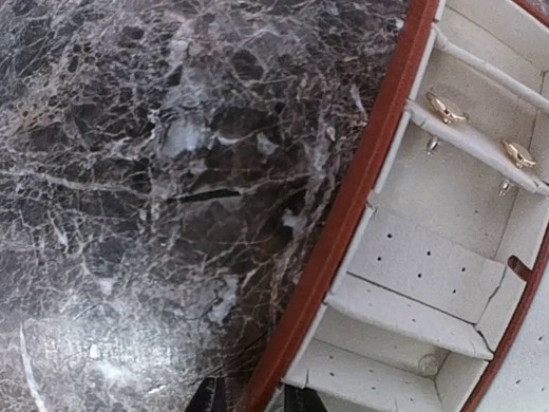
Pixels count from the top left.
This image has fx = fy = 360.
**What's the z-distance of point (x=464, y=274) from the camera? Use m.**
0.102 meters

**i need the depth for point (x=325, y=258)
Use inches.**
3.3 inches

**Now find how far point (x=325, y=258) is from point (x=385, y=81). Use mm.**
52 millimeters

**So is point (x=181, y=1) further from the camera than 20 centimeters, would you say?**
no

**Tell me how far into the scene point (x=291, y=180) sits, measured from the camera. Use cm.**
10.3 centimeters

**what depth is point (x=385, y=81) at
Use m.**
0.095 meters

